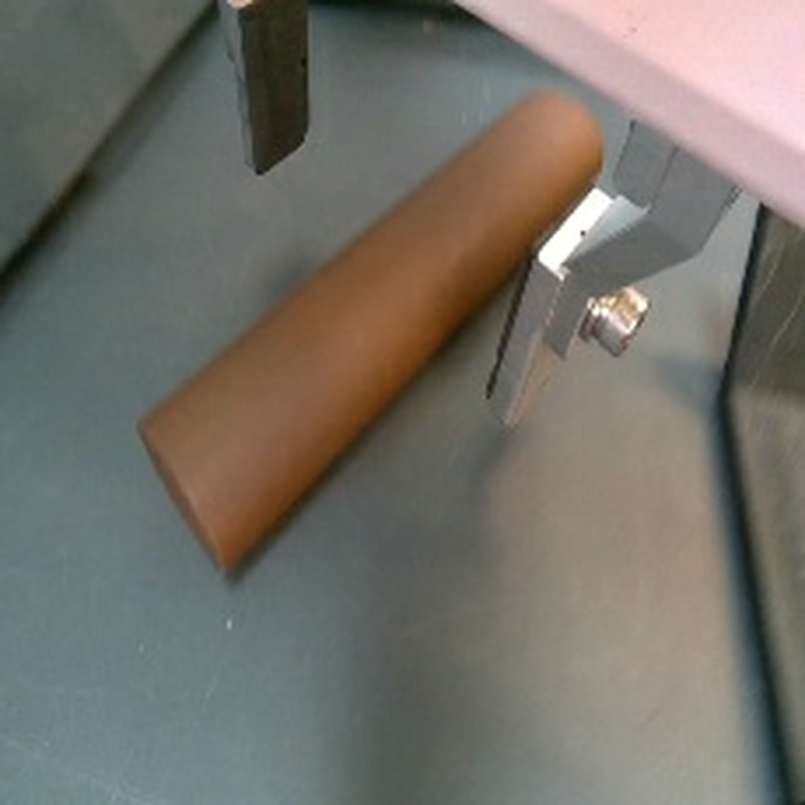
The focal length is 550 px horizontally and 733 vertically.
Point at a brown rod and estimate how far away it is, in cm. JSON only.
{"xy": [257, 428], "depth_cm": 11.6}
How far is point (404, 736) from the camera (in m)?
0.106
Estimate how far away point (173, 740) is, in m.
0.106
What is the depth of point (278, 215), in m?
0.187
